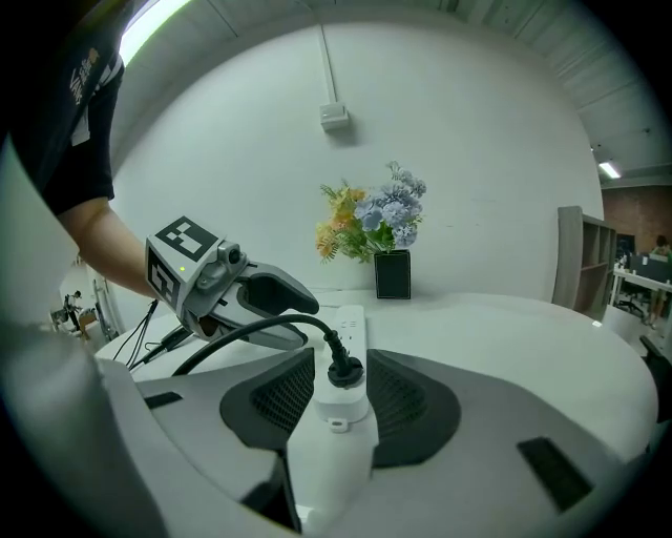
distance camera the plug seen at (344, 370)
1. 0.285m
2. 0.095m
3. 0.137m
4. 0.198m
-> 3.
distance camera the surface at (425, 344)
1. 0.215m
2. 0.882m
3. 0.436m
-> 1.
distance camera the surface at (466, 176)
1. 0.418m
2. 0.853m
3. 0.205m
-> 1.
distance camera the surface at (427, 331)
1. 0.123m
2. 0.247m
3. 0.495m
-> 2.
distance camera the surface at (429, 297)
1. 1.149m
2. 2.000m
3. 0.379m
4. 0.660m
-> 3.
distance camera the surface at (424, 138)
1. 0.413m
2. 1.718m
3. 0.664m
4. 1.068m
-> 1.
